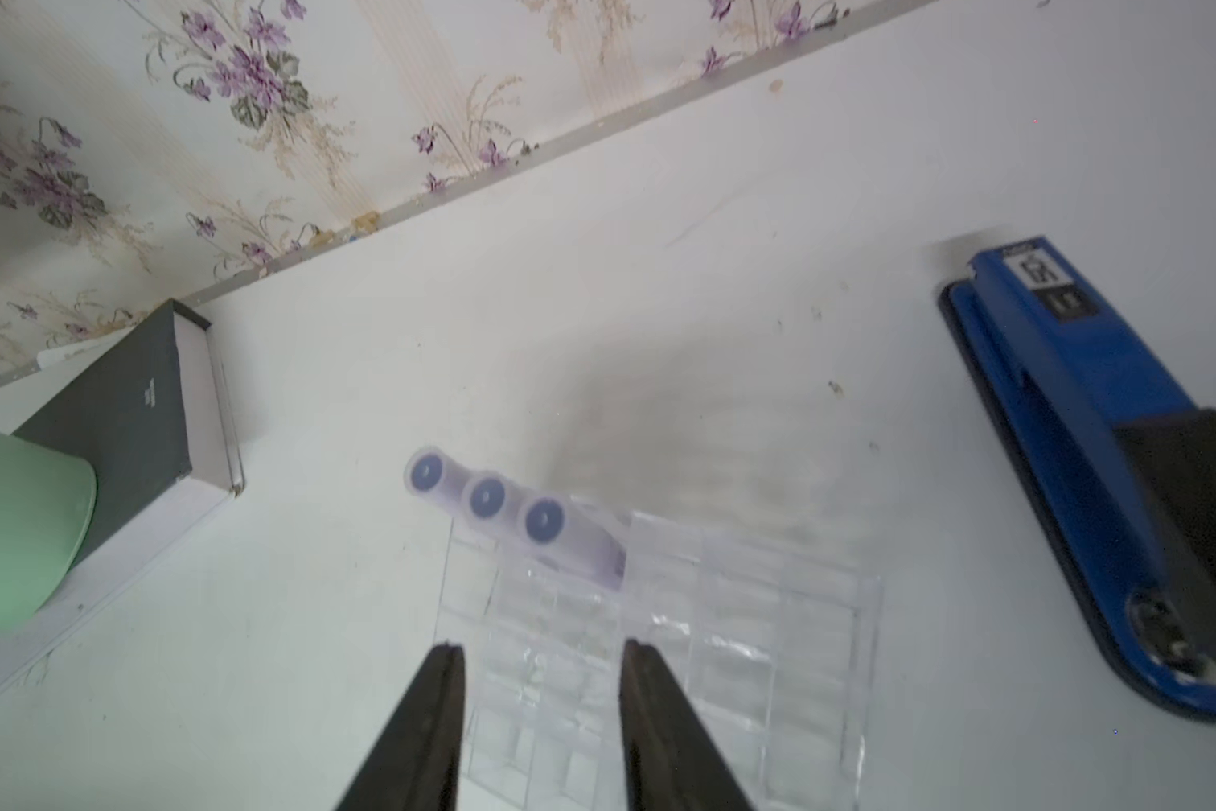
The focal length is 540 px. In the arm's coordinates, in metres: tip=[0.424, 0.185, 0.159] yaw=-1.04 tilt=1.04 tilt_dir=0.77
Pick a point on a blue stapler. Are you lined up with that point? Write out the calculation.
Blue stapler: pixel (1167, 510)
Going straight down, the gripper lands at: (680, 690)
Gap right in the image ≈ 0.148 m
Gap up in the image ≈ 0.041 m
Image right, in the arm's axes = (cos(yaw), sin(yaw)) = (cos(-1.04), sin(-1.04)) = (0.506, -0.862)
Image up, in the arm's axes = (-sin(yaw), cos(yaw)) = (0.862, 0.506)
Move = gap right × image right + gap up × image up = 0.148 × (0.506, -0.862) + 0.041 × (0.862, 0.506) = (0.110, -0.107) m
Target = tip + move = (0.424, 0.185) + (0.110, -0.107) = (0.534, 0.078) m
Length of the move = √(0.110² + (-0.107)²) = 0.153 m
Lined up (within 0.02 m)? 0.153 ≥ 0.02, so no
